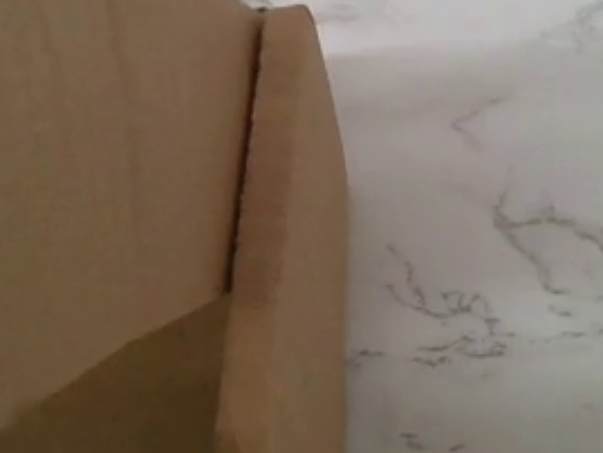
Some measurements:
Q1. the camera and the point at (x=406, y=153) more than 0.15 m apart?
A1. Yes

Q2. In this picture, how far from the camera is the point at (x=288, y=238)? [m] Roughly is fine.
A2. 0.13

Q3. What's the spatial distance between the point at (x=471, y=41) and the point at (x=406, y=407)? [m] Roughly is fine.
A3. 0.10

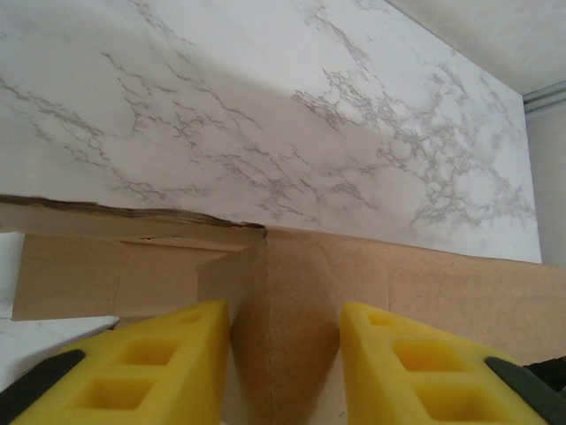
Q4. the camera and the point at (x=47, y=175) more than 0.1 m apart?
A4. Yes

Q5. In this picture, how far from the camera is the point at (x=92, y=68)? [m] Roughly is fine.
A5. 0.22

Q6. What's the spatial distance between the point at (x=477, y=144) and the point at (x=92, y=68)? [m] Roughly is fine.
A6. 0.51

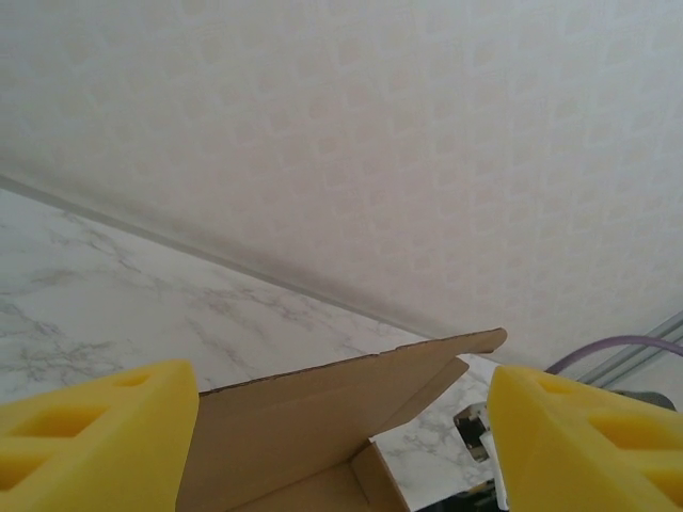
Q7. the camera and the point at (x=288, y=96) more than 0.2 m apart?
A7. Yes

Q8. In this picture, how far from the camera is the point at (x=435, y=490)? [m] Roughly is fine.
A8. 0.52

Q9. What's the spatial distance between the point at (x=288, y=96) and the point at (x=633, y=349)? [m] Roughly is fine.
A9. 0.80

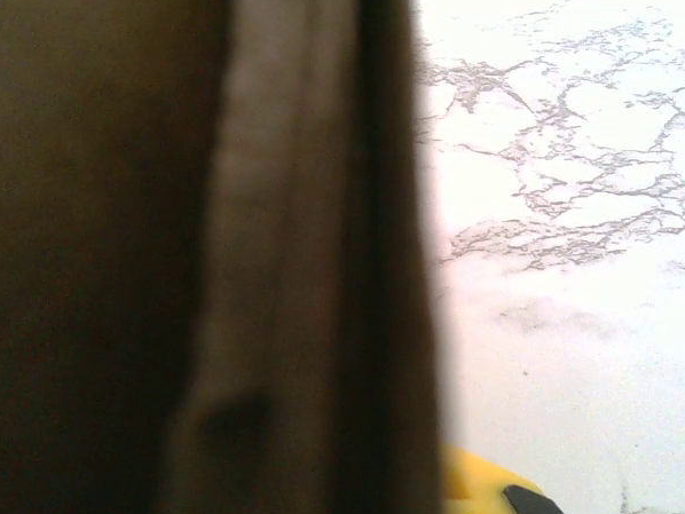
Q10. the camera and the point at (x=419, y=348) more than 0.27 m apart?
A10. No

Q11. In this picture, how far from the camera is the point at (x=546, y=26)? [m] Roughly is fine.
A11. 0.23

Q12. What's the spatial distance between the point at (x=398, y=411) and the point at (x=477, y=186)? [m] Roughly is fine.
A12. 0.10

